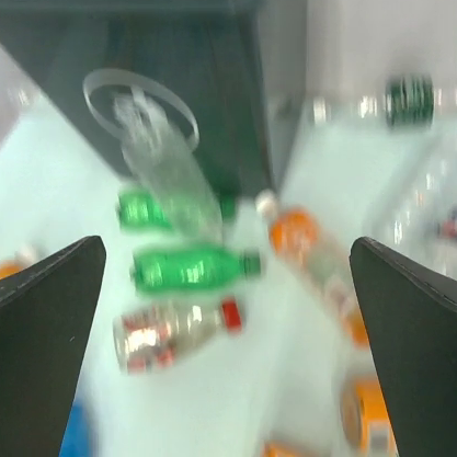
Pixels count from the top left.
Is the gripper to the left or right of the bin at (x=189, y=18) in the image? right
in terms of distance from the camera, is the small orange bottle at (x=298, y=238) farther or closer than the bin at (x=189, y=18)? farther
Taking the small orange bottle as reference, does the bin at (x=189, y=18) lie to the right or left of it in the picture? left
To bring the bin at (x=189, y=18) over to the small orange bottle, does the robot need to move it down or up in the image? down
